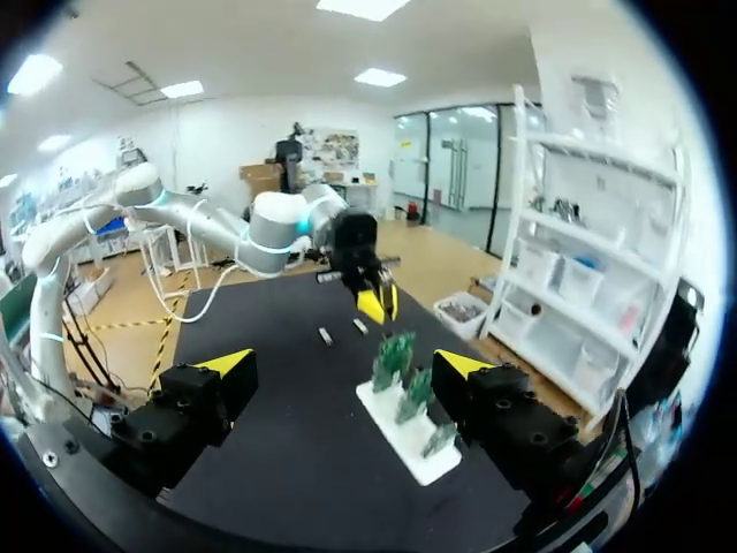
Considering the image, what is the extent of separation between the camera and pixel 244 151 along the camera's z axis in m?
3.540

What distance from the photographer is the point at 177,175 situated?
314.7cm

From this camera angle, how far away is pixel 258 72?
2362mm

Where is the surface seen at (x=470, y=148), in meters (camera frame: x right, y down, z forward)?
(1.856, -1.865, 3.136)

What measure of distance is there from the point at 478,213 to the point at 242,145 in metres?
4.031

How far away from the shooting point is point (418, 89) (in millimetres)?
3246

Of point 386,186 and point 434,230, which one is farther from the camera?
point 386,186

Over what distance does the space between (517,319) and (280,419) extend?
4.973ft

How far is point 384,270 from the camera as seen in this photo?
371mm

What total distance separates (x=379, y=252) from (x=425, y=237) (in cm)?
107.1

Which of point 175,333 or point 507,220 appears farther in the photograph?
point 507,220

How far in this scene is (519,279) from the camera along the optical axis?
123.9 centimetres

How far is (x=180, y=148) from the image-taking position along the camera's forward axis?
9.756 ft

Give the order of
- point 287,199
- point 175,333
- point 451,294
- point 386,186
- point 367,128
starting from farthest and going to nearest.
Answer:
point 386,186
point 367,128
point 451,294
point 175,333
point 287,199

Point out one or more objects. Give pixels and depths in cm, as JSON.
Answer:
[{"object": "boards", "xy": [397, 350], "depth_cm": 35.5}, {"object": "stand", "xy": [415, 444], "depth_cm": 30.5}]

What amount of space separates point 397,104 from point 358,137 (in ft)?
3.909

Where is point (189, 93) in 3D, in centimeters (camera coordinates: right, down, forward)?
(-249.2, -267.3, 237.4)

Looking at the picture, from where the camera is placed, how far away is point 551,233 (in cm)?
134.0
